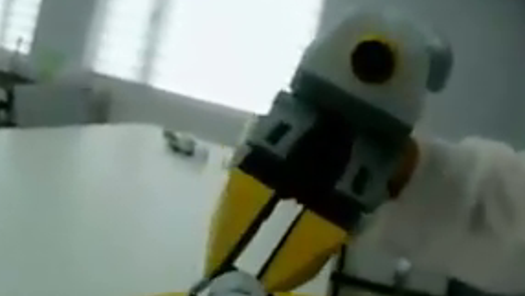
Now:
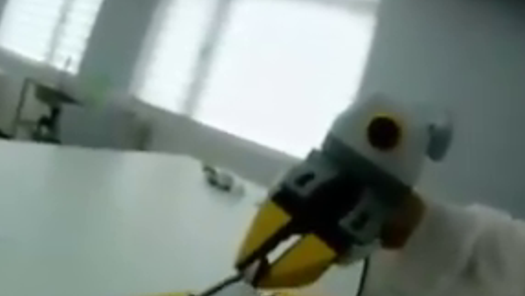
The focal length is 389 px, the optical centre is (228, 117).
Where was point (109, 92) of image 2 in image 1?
[63, 68]
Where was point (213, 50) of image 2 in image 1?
[164, 14]
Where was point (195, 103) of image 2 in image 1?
[151, 70]
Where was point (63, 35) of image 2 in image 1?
[12, 16]
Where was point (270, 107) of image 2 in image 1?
[227, 66]
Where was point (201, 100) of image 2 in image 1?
[156, 65]
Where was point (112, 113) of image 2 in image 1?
[68, 88]
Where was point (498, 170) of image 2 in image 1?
[464, 112]
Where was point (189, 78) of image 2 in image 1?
[143, 44]
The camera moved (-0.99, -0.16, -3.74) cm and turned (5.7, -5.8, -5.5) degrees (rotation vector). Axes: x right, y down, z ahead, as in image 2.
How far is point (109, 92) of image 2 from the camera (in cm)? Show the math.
Same point in image 1: (63, 68)
Lens distortion: too large to triangulate
Depth by eye ≈ 306.6 cm
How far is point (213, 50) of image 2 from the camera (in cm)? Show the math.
Same point in image 1: (164, 14)
Lens distortion: small
Corrected for the turn = (164, 14) rotated by (-5.7, 5.8, 5.5) degrees = (213, 52)
Shift in y = 52 - 50 = 2 px, too small to triangulate
Depth by eye ≈ 276.0 cm
